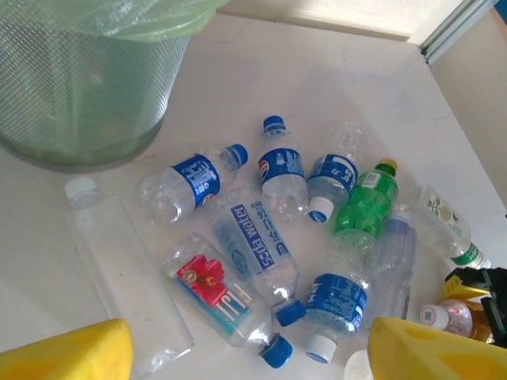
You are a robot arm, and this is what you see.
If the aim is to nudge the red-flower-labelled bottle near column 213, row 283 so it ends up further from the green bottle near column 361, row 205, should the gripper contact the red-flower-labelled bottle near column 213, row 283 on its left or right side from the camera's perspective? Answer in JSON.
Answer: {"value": "right"}
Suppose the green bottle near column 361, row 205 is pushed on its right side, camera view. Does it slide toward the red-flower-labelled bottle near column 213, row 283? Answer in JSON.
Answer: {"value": "yes"}
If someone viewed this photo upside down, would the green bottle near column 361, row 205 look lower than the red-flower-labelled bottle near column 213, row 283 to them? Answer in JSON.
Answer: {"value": "yes"}
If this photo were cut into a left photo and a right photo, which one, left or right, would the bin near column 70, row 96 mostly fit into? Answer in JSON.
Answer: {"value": "left"}
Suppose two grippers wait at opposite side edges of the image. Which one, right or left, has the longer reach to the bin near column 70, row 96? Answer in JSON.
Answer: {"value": "right"}
